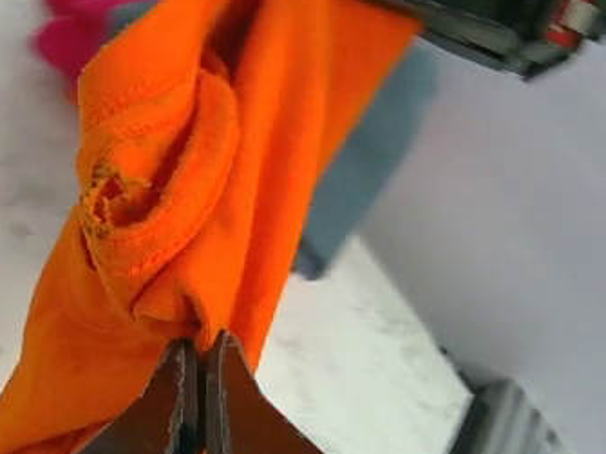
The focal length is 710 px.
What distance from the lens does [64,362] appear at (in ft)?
0.560

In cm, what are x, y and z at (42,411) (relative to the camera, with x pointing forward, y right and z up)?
(16.9, -6.5, -4.6)

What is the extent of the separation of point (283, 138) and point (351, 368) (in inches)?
16.99

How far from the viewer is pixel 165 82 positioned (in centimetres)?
16.1

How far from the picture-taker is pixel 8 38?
0.472 meters

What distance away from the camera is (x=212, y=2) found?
0.616 feet

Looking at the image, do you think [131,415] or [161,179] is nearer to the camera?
[131,415]

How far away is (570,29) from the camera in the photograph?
242 millimetres

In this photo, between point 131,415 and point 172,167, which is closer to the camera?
point 131,415

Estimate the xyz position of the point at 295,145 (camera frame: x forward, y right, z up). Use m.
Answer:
(0.177, -0.002, 0.020)

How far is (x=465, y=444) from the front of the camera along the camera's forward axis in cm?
66.9

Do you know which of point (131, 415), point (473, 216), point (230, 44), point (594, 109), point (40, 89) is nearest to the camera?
point (131, 415)

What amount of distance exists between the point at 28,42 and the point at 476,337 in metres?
0.509

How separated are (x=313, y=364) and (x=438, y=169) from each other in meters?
0.226

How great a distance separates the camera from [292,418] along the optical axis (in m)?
0.514

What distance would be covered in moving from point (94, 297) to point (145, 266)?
3.0 centimetres

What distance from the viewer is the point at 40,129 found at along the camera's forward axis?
0.459 metres

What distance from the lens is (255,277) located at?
163 mm

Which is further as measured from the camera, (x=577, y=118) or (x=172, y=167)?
(x=577, y=118)

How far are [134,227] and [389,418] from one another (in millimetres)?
490

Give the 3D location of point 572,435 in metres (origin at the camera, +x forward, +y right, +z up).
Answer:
(0.750, 0.273, -0.213)

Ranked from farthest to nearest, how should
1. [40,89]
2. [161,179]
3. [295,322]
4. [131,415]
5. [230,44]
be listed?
[295,322], [40,89], [230,44], [161,179], [131,415]
